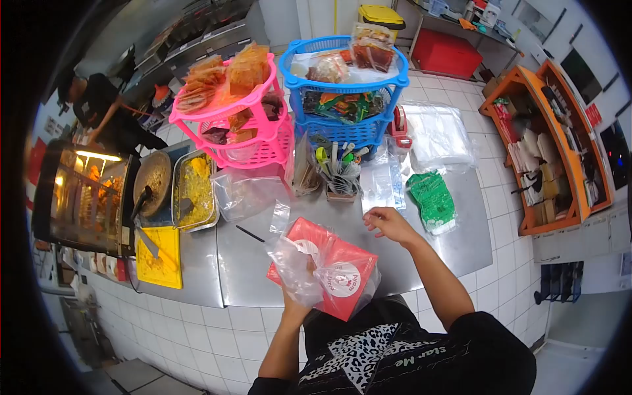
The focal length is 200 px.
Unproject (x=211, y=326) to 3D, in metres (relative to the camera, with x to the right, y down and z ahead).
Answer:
(-1.152, 1.179, 1.275)

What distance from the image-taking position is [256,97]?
1.106 feet

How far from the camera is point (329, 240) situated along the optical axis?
18.68 inches

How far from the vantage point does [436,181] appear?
64.1 centimetres

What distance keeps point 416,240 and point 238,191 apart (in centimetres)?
56.6

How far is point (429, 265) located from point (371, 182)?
325mm

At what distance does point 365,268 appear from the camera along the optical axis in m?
0.447

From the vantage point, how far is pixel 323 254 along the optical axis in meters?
0.451

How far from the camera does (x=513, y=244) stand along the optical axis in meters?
1.383

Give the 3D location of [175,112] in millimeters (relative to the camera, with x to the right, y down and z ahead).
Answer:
(-386, -198, 332)

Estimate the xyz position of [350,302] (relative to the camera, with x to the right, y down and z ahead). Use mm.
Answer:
(28, 243, 417)

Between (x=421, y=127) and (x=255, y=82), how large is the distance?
60.2 centimetres

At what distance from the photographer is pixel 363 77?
39.4 centimetres

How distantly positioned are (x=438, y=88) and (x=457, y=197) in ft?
6.096

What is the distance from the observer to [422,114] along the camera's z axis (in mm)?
712

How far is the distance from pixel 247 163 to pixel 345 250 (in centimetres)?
43.9

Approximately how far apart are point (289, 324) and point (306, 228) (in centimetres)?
23.6

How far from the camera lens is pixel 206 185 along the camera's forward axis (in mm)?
636
